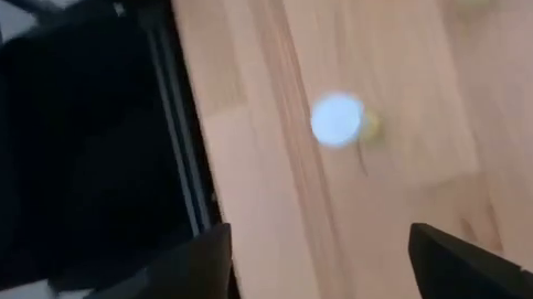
(1) Looking at the image, is the white cap at (337,110) situated on the gripper's left or right?
Solution: Right.
(2) How far in front of the end effector tip, along its axis, is the white cap at (337,110)?
Solution: Approx. 8 centimeters.
(3) For alignment with the white cap at (337,110), how much vertical motion in the tool frame does the gripper need?
Solution: 2 centimeters up.
